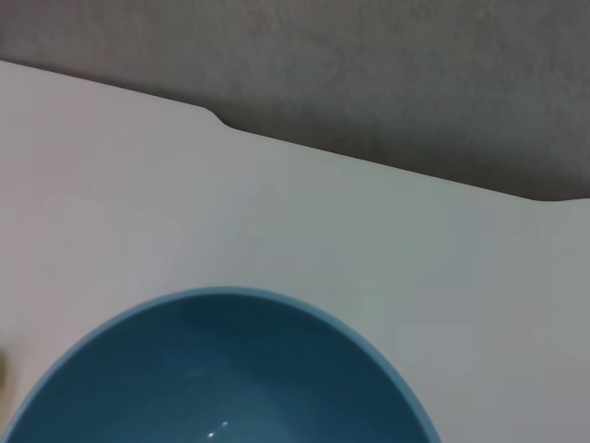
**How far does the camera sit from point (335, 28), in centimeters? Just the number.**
49.0

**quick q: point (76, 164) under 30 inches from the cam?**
Yep

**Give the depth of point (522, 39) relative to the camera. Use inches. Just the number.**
17.2

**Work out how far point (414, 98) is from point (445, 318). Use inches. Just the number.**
8.5

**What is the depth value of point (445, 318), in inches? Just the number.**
15.2

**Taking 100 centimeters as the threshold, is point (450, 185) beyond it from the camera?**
Nope

